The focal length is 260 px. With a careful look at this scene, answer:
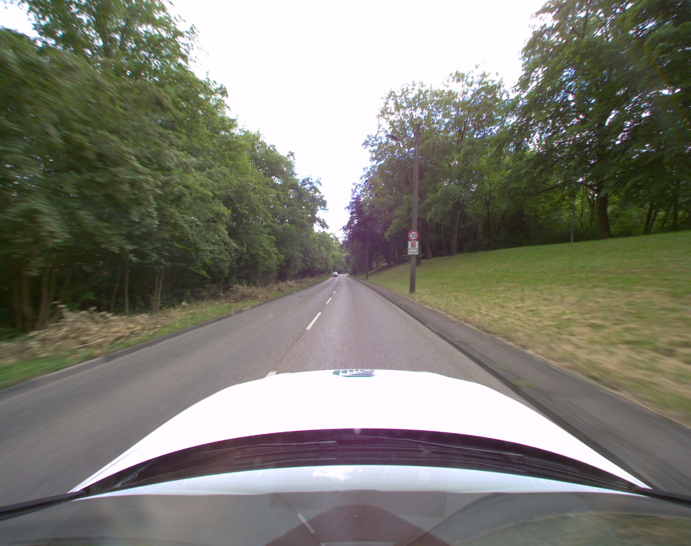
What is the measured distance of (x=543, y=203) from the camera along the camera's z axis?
29.9 m

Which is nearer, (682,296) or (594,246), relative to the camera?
(682,296)

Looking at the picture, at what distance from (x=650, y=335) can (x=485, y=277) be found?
955 centimetres

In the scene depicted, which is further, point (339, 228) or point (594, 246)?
point (339, 228)

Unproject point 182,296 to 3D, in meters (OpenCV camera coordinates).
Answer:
(-8.73, 1.26, 13.43)

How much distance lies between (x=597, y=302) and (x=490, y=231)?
42.7 metres

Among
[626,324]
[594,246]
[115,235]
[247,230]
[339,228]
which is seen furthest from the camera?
[339,228]

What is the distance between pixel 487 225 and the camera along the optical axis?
36447 millimetres

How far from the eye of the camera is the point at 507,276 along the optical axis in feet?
40.3

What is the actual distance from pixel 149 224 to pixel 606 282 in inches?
493

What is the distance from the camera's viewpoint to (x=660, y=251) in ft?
28.2

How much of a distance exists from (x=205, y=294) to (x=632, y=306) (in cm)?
1595

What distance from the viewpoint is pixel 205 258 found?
12557mm

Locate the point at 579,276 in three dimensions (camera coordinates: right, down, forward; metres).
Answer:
(7.53, 0.17, 8.51)

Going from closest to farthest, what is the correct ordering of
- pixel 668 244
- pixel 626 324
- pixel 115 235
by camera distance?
pixel 626 324
pixel 115 235
pixel 668 244

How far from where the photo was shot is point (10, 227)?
203 inches

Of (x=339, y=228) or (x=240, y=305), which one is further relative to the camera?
(x=339, y=228)

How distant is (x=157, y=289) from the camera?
11402 mm

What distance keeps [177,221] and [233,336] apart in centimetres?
480

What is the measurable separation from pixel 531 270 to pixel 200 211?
1461 centimetres

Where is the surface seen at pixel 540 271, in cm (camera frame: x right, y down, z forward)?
(810, 0, 1099)

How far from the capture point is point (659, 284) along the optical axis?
19.8 ft

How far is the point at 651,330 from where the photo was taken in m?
4.25
